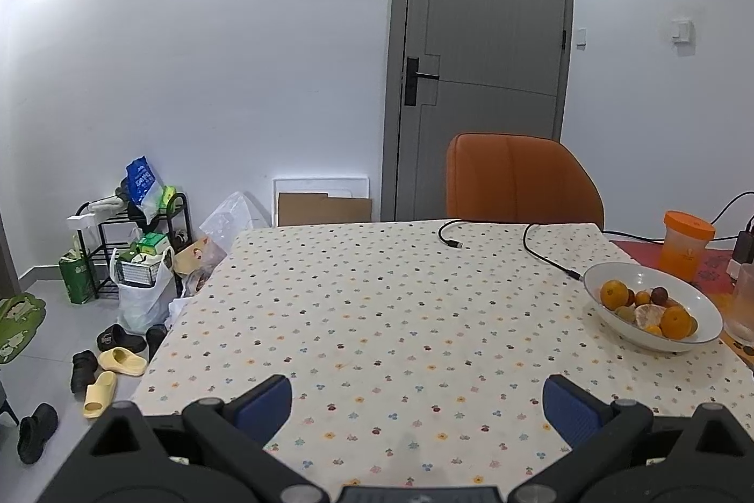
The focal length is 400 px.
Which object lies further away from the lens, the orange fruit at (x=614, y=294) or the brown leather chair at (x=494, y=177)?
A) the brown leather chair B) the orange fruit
A
